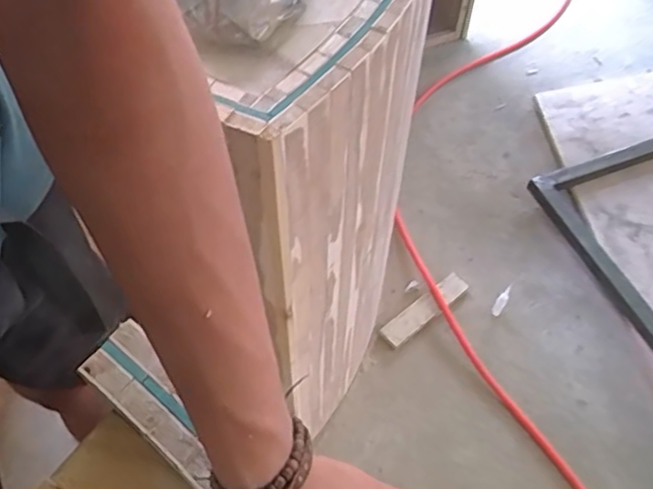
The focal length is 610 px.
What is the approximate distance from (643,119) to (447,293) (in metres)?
0.76

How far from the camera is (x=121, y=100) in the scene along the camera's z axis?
211 mm

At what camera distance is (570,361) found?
1.31 m

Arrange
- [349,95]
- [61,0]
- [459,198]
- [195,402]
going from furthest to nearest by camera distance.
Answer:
[459,198], [349,95], [195,402], [61,0]

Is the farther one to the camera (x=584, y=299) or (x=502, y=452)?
(x=584, y=299)

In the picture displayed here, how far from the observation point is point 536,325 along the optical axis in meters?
1.37

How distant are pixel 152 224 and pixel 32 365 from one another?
462mm

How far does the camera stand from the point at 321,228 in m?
0.65

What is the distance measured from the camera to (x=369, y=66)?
55.1 cm

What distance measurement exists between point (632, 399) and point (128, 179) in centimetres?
128.1

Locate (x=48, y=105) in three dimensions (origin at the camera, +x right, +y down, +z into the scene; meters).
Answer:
(-0.102, -0.051, 0.222)

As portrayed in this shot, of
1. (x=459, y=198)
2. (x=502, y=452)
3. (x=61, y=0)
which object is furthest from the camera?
(x=459, y=198)

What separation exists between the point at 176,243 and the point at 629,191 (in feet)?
5.00

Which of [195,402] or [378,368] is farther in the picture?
[378,368]

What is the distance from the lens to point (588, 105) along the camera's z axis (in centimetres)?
169.9

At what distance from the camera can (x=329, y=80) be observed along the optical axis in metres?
0.51

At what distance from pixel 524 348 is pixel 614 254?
331 mm

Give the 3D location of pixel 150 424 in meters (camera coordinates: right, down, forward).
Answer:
(-0.098, 0.100, 0.336)

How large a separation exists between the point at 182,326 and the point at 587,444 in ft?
3.84

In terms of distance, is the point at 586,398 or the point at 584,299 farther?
the point at 584,299

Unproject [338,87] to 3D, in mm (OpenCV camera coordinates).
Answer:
(10, -134, 514)

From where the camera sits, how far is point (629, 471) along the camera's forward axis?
117.2 cm

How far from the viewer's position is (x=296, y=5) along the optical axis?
587mm
